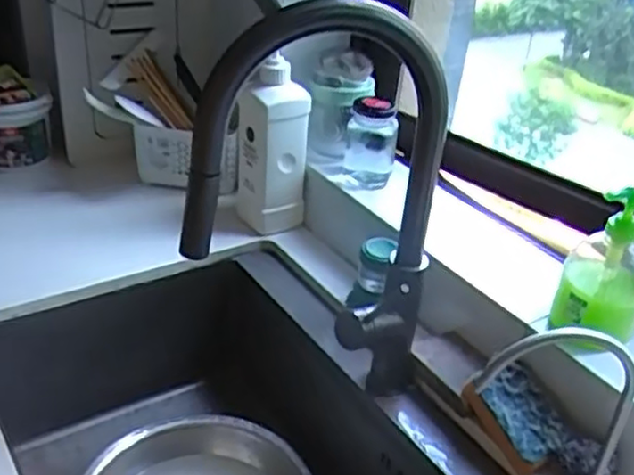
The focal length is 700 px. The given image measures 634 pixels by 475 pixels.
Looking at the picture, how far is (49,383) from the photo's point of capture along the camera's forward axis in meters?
0.970

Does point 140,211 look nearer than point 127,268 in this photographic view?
No

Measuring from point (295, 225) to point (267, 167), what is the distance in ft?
0.352

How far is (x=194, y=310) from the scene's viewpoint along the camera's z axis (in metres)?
1.022

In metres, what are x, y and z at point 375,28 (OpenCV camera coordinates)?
(0.049, -0.175, 0.594)

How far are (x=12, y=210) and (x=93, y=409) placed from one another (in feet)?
1.020

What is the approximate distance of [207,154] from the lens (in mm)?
575

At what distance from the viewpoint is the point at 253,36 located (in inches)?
22.28

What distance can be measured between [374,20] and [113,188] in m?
0.660

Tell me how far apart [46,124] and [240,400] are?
535mm

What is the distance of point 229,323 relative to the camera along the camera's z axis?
1.037 meters

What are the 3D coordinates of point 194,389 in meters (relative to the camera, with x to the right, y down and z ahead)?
(-0.184, 0.228, 1.055)

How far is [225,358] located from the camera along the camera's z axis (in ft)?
3.447

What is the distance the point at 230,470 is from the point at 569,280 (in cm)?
48.8

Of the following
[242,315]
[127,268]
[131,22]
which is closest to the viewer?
[127,268]

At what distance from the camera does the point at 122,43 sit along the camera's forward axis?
45.41 inches

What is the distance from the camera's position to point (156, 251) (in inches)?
37.53

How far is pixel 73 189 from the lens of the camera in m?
1.116

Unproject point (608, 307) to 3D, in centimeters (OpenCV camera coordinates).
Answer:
(28.6, 6.8, 68.5)

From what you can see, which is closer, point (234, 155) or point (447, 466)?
point (447, 466)

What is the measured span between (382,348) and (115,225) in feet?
1.430

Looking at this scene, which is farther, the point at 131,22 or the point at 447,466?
the point at 131,22

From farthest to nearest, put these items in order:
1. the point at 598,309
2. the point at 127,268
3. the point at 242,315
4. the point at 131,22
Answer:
the point at 131,22
the point at 242,315
the point at 127,268
the point at 598,309
